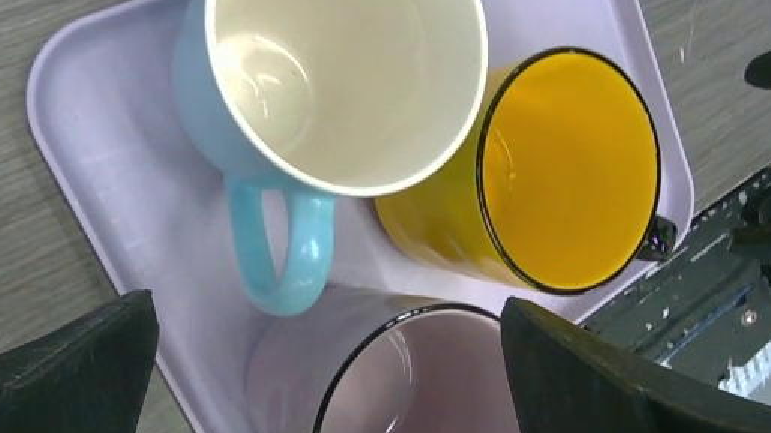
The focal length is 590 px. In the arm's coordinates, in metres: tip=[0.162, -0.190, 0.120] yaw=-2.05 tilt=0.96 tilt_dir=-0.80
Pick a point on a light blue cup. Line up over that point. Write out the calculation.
Light blue cup: at (330, 56)
Going straight down, the gripper lands at: (309, 300)
Offset right in the image ≈ 0.029 m
Offset up in the image ≈ 0.086 m
Image right, in the arm's axes = (cos(yaw), sin(yaw)) = (cos(-2.05), sin(-2.05)) = (-0.461, -0.887)
Image up, in the arm's axes = (-sin(yaw), cos(yaw)) = (0.887, -0.461)
Move = offset right × image right + offset up × image up = 0.029 × (-0.461, -0.887) + 0.086 × (0.887, -0.461) = (0.063, -0.065) m
Goal = tip + move = (0.162, -0.190) + (0.063, -0.065) = (0.225, -0.255) m
Length of the move = √(0.063² + (-0.065)²) = 0.091 m
Lined up to begin with (within 0.02 m)? 0.091 ≥ 0.02, so no
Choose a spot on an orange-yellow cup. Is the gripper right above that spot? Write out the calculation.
Orange-yellow cup: at (543, 204)
Going straight down, the gripper lands at: (309, 300)
Offset right in the image ≈ 0.139 m
Offset up in the image ≈ 0.035 m
Image right, in the arm's axes = (cos(yaw), sin(yaw)) = (cos(-2.05), sin(-2.05)) = (-0.461, -0.887)
Image up, in the arm's axes = (-sin(yaw), cos(yaw)) = (0.887, -0.461)
Move = offset right × image right + offset up × image up = 0.139 × (-0.461, -0.887) + 0.035 × (0.887, -0.461) = (-0.033, -0.139) m
Goal = tip + move = (0.162, -0.190) + (-0.033, -0.139) = (0.129, -0.329) m
Length of the move = √((-0.033)² + (-0.139)²) = 0.143 m
Lined up (within 0.02 m)? 0.143 ≥ 0.02, so no
